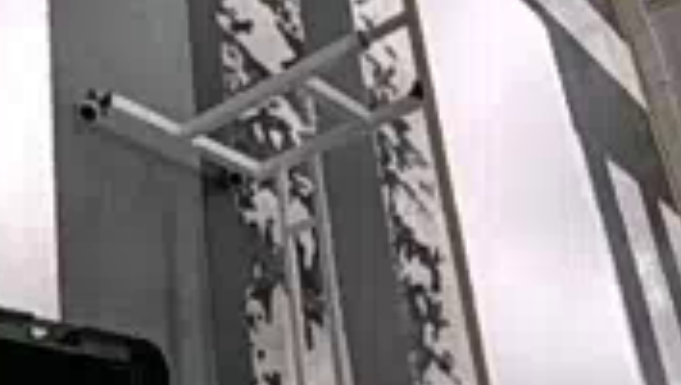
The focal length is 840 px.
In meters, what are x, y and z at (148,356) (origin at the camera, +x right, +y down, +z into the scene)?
(-0.089, 0.076, 0.377)

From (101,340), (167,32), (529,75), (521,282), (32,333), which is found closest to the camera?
(32,333)

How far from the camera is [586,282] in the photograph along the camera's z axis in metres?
1.48

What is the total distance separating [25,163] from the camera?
1.767ft

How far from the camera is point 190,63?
6.686 feet

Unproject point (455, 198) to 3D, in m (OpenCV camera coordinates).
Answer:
(0.141, 0.009, 1.141)

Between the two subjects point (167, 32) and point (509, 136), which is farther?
point (167, 32)

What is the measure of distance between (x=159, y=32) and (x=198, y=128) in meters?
0.35

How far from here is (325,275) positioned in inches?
71.19

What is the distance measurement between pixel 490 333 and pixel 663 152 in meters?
5.48

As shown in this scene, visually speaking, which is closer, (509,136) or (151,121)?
(509,136)

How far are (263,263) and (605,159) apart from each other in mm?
3360

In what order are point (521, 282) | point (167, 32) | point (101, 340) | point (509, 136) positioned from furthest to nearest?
point (167, 32) > point (509, 136) > point (521, 282) > point (101, 340)

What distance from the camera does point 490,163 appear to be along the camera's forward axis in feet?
4.25

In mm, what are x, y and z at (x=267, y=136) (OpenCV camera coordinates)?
(-200, -146, 2219)

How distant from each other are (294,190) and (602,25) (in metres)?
4.38

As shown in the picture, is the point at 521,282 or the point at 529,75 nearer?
the point at 521,282

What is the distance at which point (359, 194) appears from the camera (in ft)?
8.31

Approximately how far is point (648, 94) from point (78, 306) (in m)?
5.50

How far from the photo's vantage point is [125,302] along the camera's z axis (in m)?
1.59

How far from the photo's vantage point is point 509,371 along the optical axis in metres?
1.10

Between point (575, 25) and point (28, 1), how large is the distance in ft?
17.02

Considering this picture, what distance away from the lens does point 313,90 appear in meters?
1.69
